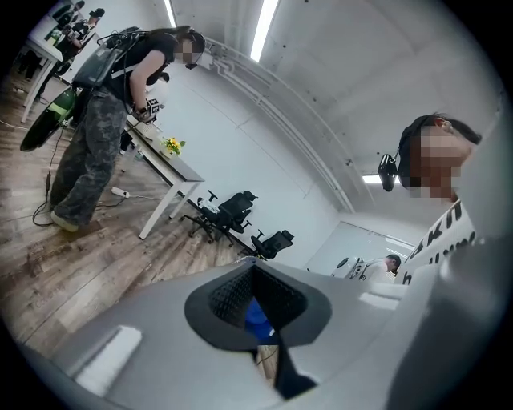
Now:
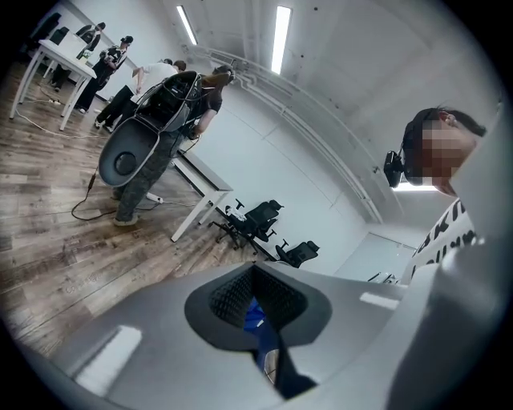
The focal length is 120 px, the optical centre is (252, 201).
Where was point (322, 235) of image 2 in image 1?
[296, 224]
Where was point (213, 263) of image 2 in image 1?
[187, 259]
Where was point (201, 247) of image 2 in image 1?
[173, 242]
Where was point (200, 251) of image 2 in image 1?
[172, 247]
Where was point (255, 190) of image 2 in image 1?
[228, 180]
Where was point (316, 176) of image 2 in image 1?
[290, 167]
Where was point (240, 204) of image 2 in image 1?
[213, 196]
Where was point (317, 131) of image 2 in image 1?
[292, 123]
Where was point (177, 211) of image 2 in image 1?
[145, 205]
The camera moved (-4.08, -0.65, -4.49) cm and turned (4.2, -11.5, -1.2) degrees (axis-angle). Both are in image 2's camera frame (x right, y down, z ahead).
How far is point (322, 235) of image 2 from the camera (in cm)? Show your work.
Match in image 1: (296, 224)
Lens distortion: too large to triangulate
Depth by eye: about 271.4 cm
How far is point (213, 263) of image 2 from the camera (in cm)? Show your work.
Match in image 1: (187, 259)
Lens distortion: too large to triangulate
Depth by eye: about 128.5 cm
